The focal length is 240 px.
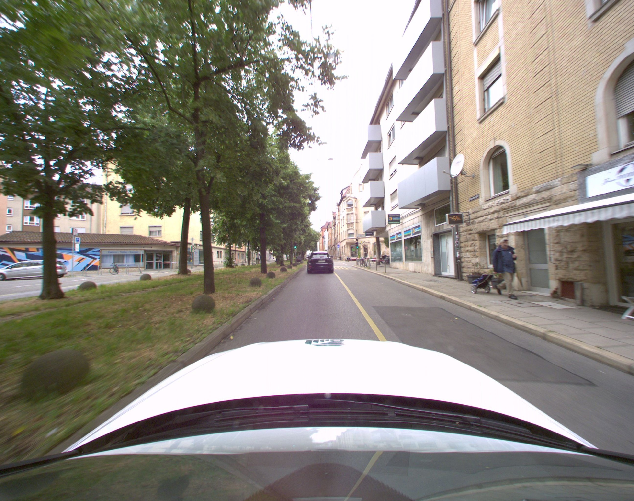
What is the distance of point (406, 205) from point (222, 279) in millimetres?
11315

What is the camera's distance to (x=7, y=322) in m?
4.68

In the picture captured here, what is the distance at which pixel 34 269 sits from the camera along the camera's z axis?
1961 cm

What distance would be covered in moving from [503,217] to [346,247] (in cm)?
4539

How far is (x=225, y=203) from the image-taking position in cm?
1109

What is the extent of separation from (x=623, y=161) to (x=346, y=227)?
48.2m

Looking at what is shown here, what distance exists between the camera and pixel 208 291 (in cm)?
737

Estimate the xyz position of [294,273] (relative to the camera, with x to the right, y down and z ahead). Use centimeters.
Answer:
(-191, 165, 1653)

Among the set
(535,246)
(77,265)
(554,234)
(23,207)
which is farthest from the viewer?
(23,207)

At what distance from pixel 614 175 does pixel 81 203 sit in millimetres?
14879

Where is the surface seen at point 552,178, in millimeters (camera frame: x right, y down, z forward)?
(6491, -1944, 6656)

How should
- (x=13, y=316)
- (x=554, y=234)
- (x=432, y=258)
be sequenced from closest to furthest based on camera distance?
(x=13, y=316) < (x=554, y=234) < (x=432, y=258)

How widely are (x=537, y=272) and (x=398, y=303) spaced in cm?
492

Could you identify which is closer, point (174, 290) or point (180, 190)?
point (180, 190)

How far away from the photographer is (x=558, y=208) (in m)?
6.43

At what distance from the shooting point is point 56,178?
6.86 m

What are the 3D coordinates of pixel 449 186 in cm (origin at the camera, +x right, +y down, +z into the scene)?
(612, -293, 1131)

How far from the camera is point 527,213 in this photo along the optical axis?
7.48 m

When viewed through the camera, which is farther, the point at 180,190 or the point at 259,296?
the point at 259,296

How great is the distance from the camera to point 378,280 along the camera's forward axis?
1299 cm

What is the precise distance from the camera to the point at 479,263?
32.2ft

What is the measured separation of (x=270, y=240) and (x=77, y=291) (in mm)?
10156

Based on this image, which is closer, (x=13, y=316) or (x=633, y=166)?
(x=633, y=166)
